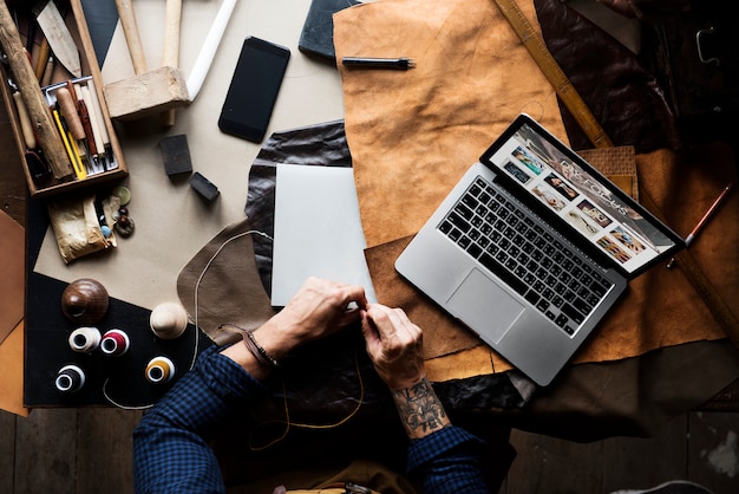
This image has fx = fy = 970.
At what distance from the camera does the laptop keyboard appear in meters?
1.41 m.

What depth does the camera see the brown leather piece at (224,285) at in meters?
1.45 m.

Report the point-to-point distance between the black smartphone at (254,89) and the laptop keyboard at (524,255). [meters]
0.48 m.

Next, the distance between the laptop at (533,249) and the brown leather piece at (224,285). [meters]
0.46 m.

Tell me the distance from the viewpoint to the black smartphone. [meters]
1.47 m.

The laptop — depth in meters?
1.41 m.

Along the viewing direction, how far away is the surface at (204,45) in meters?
1.47 m.

